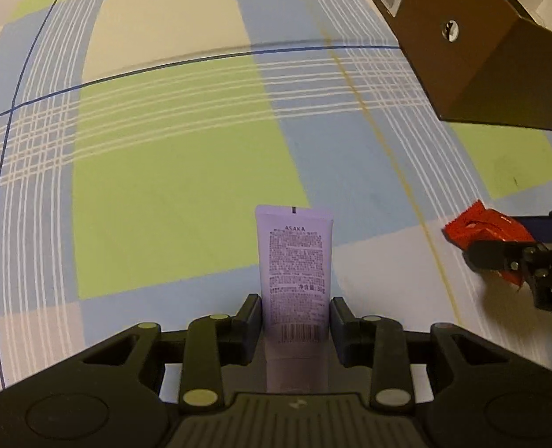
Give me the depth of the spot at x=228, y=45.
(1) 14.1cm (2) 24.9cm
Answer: 2
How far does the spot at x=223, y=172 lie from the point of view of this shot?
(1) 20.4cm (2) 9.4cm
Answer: 1
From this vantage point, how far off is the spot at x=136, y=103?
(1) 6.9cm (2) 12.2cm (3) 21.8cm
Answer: 3
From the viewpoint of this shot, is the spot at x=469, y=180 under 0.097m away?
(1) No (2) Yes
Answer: 1
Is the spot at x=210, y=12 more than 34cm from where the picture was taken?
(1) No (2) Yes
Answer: 1
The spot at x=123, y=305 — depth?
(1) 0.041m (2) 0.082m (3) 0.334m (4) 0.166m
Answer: 4
